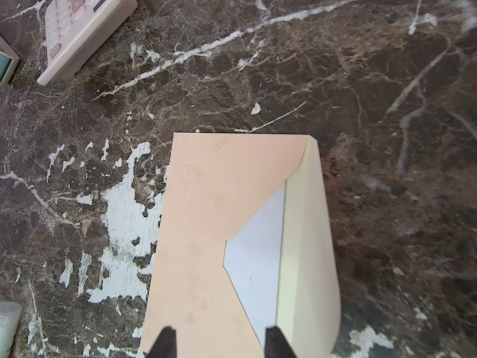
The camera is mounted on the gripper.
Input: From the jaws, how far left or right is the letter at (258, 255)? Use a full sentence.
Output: The horizontal offset in the image from the tool tip to the letter at (258, 255) is 2.8 centimeters to the right.
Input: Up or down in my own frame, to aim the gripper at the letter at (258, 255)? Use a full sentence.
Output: In the gripper's own frame, the vertical direction toward the letter at (258, 255) is down.
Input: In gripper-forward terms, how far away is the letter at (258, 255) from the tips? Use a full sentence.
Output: In the pointing direction, the distance still to close between the jaws and the letter at (258, 255) is 7.9 centimeters.
